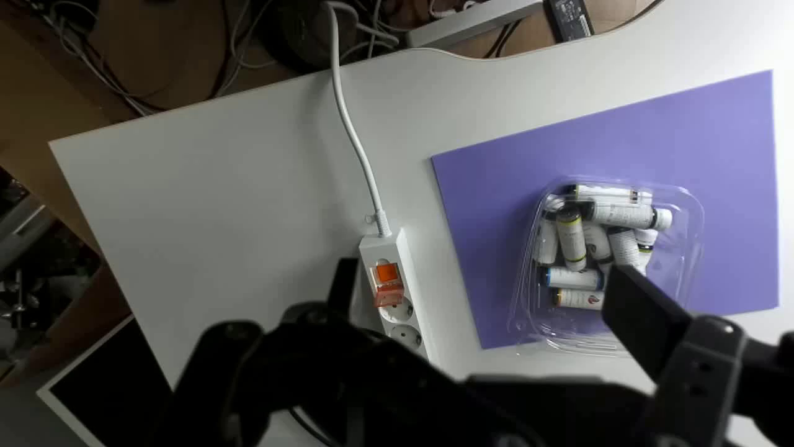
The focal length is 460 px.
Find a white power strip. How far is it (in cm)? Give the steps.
Pixel: (387, 259)
Opposite edges: (376, 305), (419, 293)
Span in the image = √((419 − 376)² + (305 − 293)²) = 45 px
Real span ≈ 5.3 cm
Depth = focal length × real span ÷ span in the image = 460 × 5.3 ÷ 45 = 54.2 cm
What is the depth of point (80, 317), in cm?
117.9
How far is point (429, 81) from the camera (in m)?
0.47
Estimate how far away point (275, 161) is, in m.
0.54
